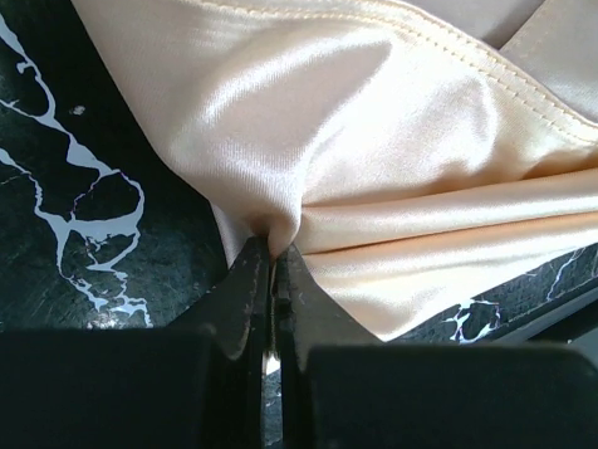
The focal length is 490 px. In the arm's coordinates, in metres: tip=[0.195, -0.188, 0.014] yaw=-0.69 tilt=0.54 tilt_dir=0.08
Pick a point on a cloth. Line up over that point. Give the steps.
Cloth: at (285, 53)
Going straight down, the gripper lands at: (271, 243)
Offset right in the image ≈ 0.000 m
Offset up in the image ≈ 0.060 m
Image right, in the arm's axes = (cos(yaw), sin(yaw)) = (cos(-0.69), sin(-0.69)) = (0.771, -0.637)
Image up, in the arm's axes = (-sin(yaw), cos(yaw)) = (0.637, 0.771)
Move = offset right · image right + offset up · image up = 0.000 · (0.771, -0.637) + 0.060 · (0.637, 0.771) = (0.038, 0.046) m
Goal = tip + move = (0.195, -0.188) + (0.038, 0.046) = (0.233, -0.142) m
Length of the move = √(0.038² + 0.046²) = 0.060 m
Lined up to begin with (within 0.02 m)? 0.060 ≥ 0.02, so no
